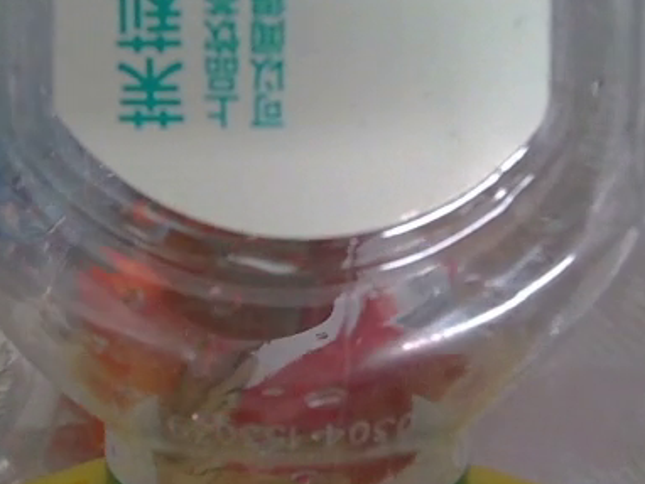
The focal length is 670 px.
The range from the camera to point (338, 88) is 6 centimeters.
The camera is separated from point (331, 414) by 6 centimeters.
Point (291, 145) sits 6 centimeters from the camera.
